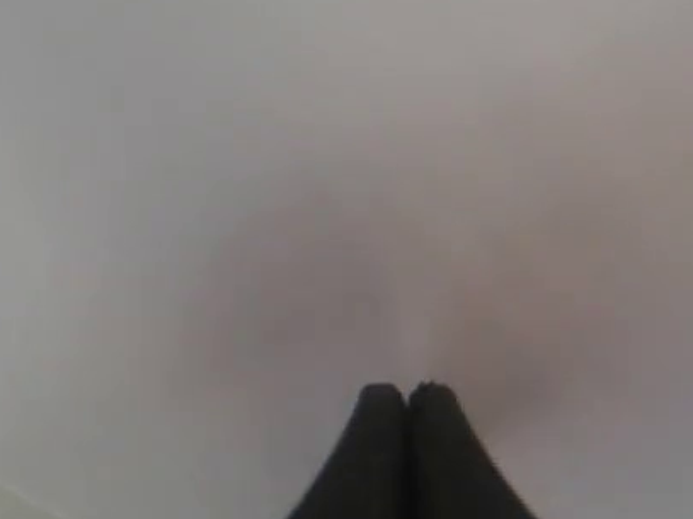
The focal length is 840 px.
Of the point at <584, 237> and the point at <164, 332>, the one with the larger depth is the point at <584, 237>.
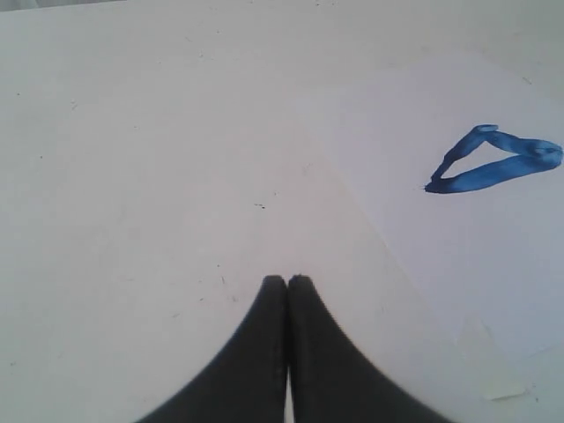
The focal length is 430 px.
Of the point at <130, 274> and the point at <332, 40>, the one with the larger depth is the point at <332, 40>.
